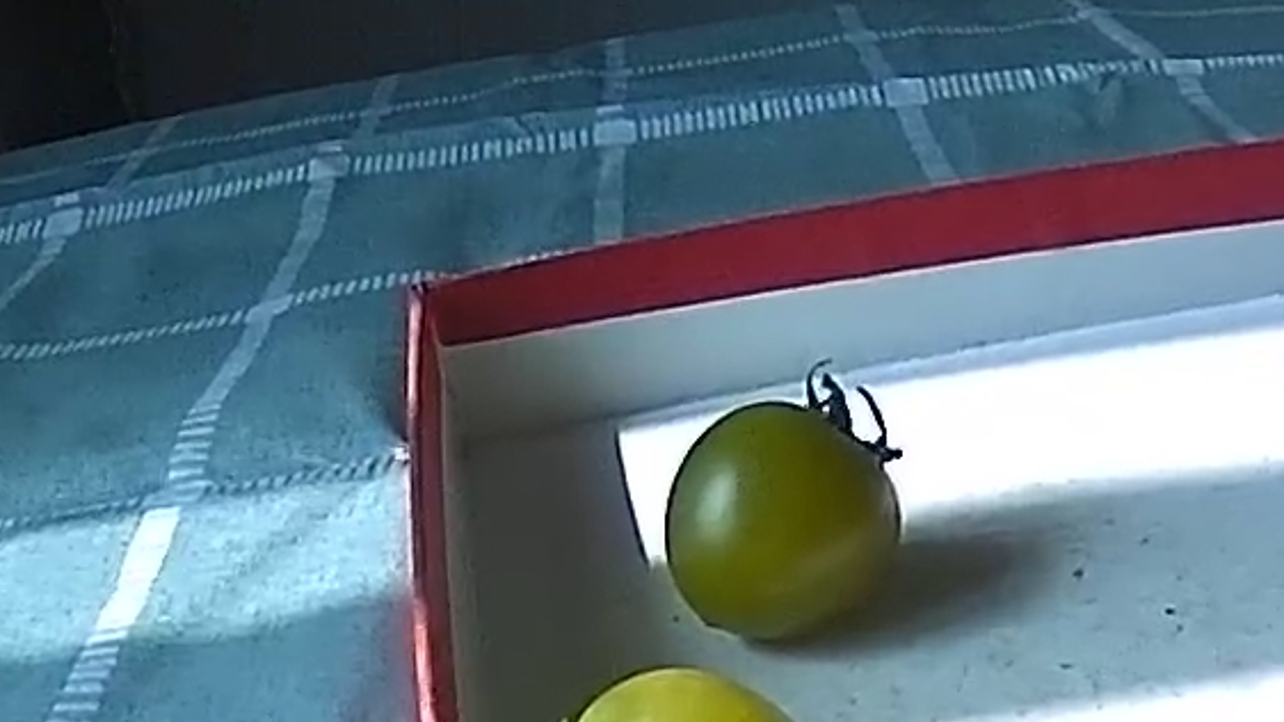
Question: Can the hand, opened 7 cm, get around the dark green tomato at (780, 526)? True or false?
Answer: True

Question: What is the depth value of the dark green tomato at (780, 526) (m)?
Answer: Around 0.247 m

